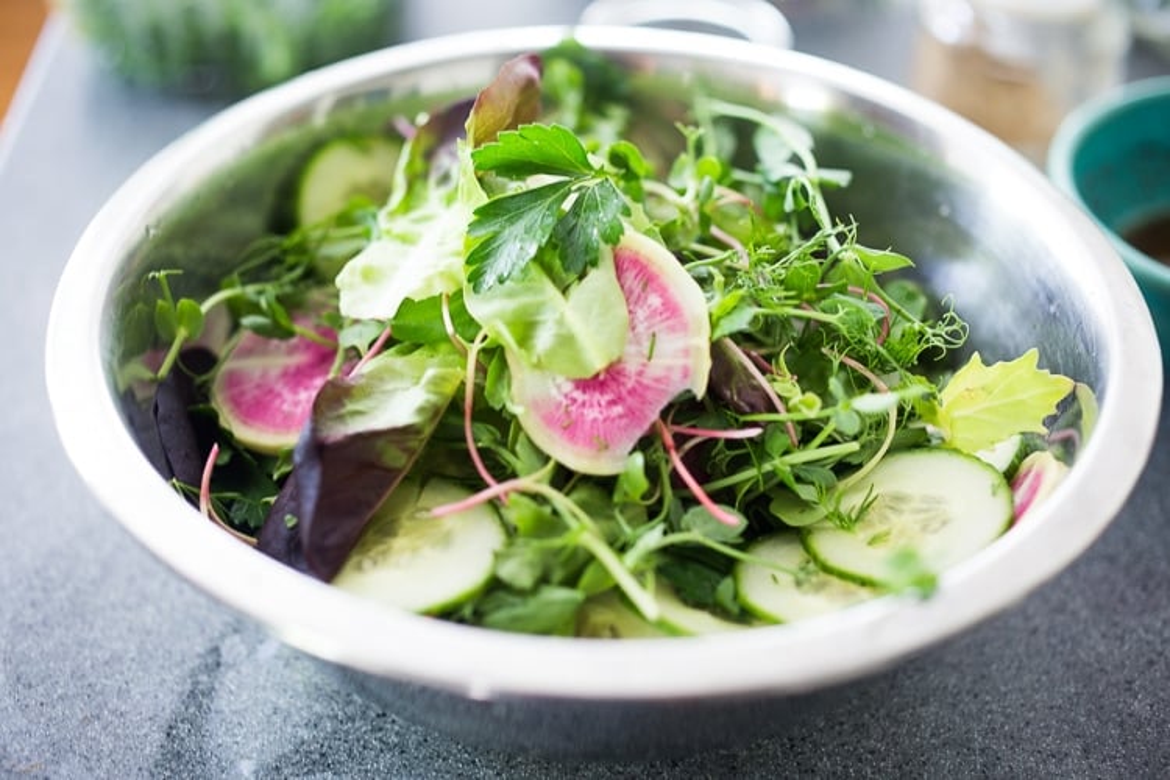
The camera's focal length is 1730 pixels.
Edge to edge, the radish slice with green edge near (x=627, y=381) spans 0.05 meters.
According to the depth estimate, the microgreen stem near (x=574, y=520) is 0.40 meters from the camera.
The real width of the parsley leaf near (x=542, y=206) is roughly 0.04 meters.
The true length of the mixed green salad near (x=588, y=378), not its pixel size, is 0.23 meters.
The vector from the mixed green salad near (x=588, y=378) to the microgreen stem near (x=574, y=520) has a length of 0.04 meters.
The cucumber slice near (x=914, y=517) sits 0.42 meters from the camera.
